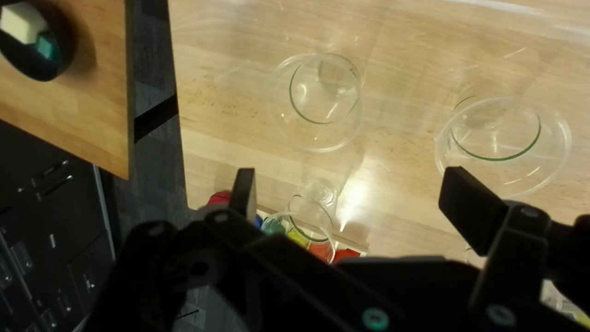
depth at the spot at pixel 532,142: 362 mm.
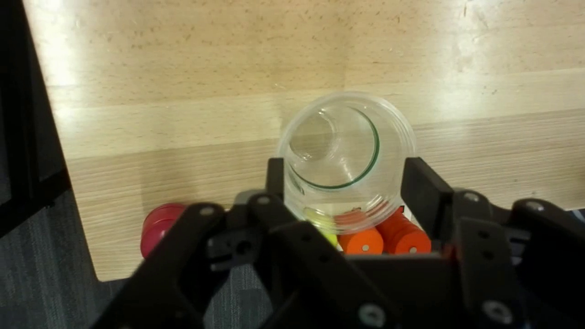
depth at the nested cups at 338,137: 329 mm.
